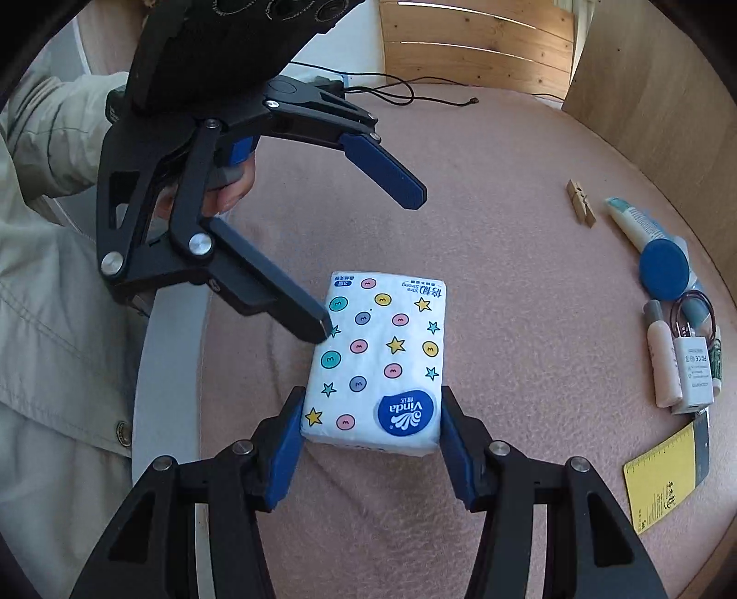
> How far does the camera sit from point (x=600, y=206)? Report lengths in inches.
approximately 7.5 in
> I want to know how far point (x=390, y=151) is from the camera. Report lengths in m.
approximately 0.238 m
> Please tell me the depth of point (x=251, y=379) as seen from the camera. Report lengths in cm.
approximately 13.4 cm
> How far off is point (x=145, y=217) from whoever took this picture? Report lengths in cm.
approximately 6.4 cm
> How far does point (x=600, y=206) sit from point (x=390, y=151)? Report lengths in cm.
approximately 21.5 cm
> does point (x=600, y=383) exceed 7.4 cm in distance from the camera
yep
